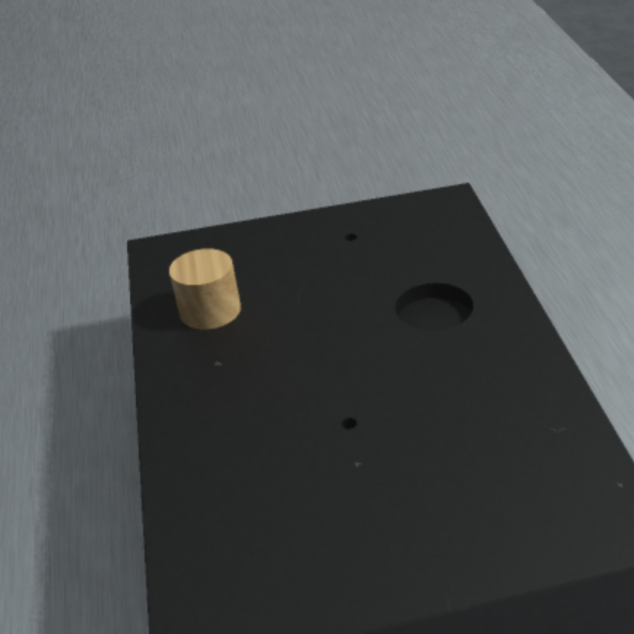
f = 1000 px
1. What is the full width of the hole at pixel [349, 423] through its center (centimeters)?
0.4 centimetres
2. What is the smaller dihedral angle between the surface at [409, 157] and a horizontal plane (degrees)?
0 degrees
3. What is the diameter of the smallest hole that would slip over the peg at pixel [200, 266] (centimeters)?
1.9 centimetres
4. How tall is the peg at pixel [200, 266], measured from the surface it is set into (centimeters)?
1.7 centimetres
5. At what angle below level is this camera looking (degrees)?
37 degrees
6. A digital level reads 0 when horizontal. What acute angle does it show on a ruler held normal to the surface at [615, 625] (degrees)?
0 degrees
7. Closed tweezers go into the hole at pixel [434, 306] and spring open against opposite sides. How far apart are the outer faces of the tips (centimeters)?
2.5 centimetres
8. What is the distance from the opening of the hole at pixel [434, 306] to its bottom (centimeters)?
0.6 centimetres
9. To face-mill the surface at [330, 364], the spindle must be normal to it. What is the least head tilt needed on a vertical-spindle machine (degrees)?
0 degrees
